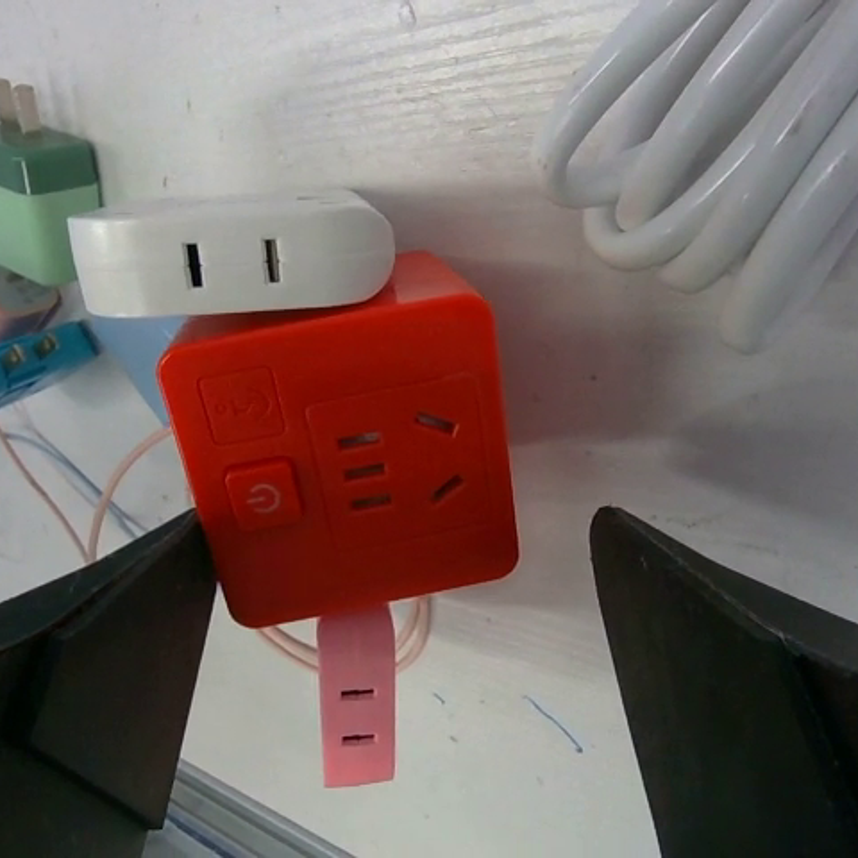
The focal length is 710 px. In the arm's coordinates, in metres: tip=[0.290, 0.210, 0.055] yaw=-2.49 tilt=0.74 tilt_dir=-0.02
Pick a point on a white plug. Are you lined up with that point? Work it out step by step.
White plug: at (229, 251)
Where the gripper would land if it went straight down: (406, 524)
Error right in the picture ~ -0.015 m
Error up in the picture ~ 0.060 m
Picture right, in the arm's axes = (cos(yaw), sin(yaw)) = (cos(-2.49), sin(-2.49)) = (-0.795, -0.606)
Picture up, in the arm's axes = (-sin(yaw), cos(yaw)) = (0.606, -0.795)
Move = error right * picture right + error up * picture up = -0.015 * (-0.795, -0.606) + 0.060 * (0.606, -0.795) = (0.048, -0.039) m
Target = tip + move = (0.290, 0.210) + (0.048, -0.039) = (0.338, 0.171) m
Distance to move = sqrt(0.048**2 + (-0.039)**2) = 0.062 m
Lined up (within 0.02 m)? 0.062 >= 0.02, so no
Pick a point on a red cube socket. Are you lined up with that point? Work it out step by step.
Red cube socket: at (344, 447)
Where the gripper would land if it went straight down: (406, 524)
Error right in the picture ~ 0.002 m
Error up in the picture ~ 0.027 m
Picture right, in the arm's axes = (cos(yaw), sin(yaw)) = (cos(-2.49), sin(-2.49)) = (-0.795, -0.606)
Picture up, in the arm's axes = (-sin(yaw), cos(yaw)) = (0.606, -0.795)
Move = error right * picture right + error up * picture up = 0.002 * (-0.795, -0.606) + 0.027 * (0.606, -0.795) = (0.015, -0.023) m
Target = tip + move = (0.290, 0.210) + (0.015, -0.023) = (0.305, 0.187) m
Distance to move = sqrt(0.015**2 + (-0.023)**2) = 0.027 m
Lined up (within 0.02 m)? 0.027 >= 0.02, so no
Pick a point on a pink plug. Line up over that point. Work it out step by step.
Pink plug: at (358, 706)
Where the gripper would land if it went straight down: (406, 524)
Error right in the picture ~ -0.001 m
Error up in the picture ~ -0.039 m
Picture right, in the arm's axes = (cos(yaw), sin(yaw)) = (cos(-2.49), sin(-2.49)) = (-0.795, -0.606)
Picture up, in the arm's axes = (-sin(yaw), cos(yaw)) = (0.606, -0.795)
Move = error right * picture right + error up * picture up = -0.001 * (-0.795, -0.606) + (-0.039) * (0.606, -0.795) = (-0.023, 0.032) m
Target = tip + move = (0.290, 0.210) + (-0.023, 0.032) = (0.267, 0.242) m
Distance to move = sqrt((-0.023)**2 + 0.032**2) = 0.039 m
Lined up to begin with (within 0.02 m)? 0.039 >= 0.02, so no
